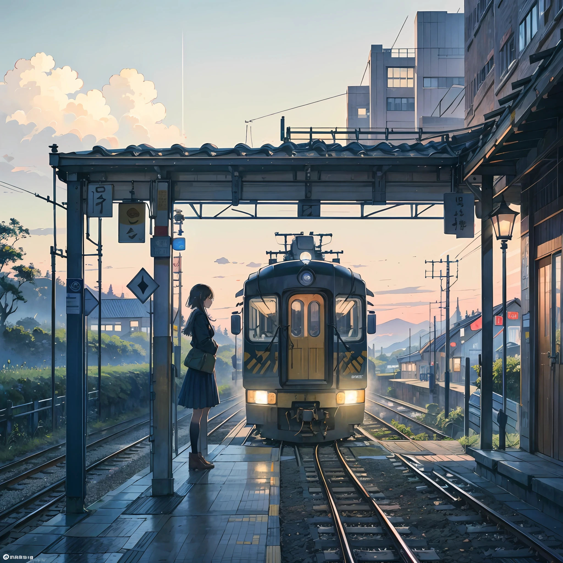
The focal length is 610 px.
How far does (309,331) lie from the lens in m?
11.7

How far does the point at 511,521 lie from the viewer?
20.8ft

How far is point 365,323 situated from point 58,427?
9.83 meters

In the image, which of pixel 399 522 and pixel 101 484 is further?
pixel 101 484

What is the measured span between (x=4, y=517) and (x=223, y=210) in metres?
5.17

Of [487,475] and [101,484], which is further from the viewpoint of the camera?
[101,484]

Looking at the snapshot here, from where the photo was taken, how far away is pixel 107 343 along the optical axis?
42938mm

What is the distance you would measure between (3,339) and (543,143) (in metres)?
26.5

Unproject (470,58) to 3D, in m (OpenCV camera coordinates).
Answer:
(6.84, -8.07, 22.09)

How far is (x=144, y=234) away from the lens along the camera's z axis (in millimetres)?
7902

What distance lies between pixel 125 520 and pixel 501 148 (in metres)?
6.11

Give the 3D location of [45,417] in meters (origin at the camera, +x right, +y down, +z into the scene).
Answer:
(-6.55, 3.79, 16.95)

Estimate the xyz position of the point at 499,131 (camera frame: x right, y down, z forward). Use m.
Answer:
(2.42, -1.67, 6.79)

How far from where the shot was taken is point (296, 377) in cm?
1155

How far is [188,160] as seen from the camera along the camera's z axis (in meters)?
7.85

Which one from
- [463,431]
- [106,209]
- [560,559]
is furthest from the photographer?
[463,431]

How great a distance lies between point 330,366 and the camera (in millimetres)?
11484

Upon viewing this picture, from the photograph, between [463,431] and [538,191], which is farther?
[463,431]

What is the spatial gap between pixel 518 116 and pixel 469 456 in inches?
273

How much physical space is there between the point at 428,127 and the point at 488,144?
3760cm

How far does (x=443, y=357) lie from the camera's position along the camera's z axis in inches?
1917

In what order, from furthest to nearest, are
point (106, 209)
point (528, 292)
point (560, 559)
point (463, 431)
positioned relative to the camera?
1. point (463, 431)
2. point (528, 292)
3. point (106, 209)
4. point (560, 559)

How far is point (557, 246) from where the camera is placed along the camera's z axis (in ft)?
26.9
